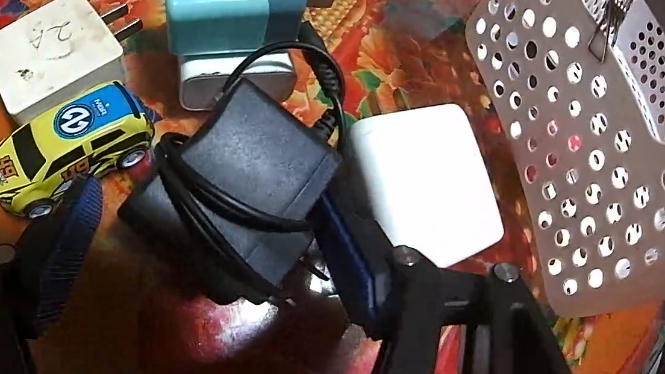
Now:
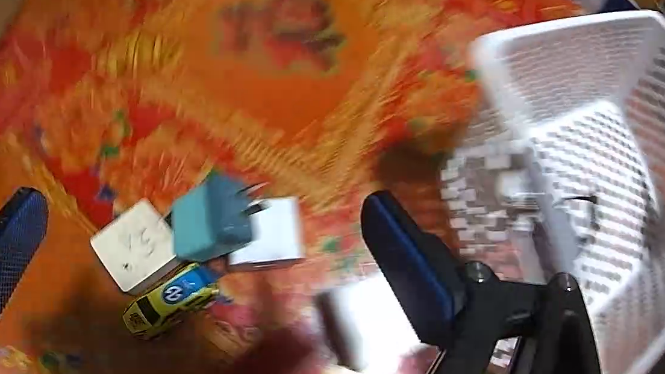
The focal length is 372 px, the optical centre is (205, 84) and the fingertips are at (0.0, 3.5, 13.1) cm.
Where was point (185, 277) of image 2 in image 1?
[99, 96]
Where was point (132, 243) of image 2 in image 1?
[42, 41]
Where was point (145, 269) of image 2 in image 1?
[54, 79]
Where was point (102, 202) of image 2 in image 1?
[5, 15]
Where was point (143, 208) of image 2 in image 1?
out of view
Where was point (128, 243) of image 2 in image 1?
[37, 40]
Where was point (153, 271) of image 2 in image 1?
[67, 83]
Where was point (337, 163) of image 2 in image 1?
out of view
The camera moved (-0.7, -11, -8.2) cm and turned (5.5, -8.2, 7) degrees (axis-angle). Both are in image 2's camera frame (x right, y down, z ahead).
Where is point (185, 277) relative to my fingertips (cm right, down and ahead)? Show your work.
Match in image 1: (99, 96)
Lens distortion: too large to triangulate
Estimated depth: about 22.3 cm
Right of the camera: about -1.3 cm
Down from the camera: about 12.8 cm
From the fingertips = (right, down, depth) - fingertips = (-1.3, 12.8, 22.3) - (0.0, 3.5, 13.1) = (-1.3, 9.3, 9.2) cm
If I closed now, would that point be between the fingertips? no
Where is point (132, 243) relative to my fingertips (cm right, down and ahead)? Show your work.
Match in image 1: (42, 41)
Lens distortion: too large to triangulate
Estimated depth: about 24.3 cm
Right of the camera: about -5.2 cm
Down from the camera: about 11.3 cm
From the fingertips = (right, down, depth) - fingertips = (-5.2, 11.3, 24.3) - (0.0, 3.5, 13.1) = (-5.2, 7.8, 11.2) cm
If I closed now, would that point be between the fingertips? no
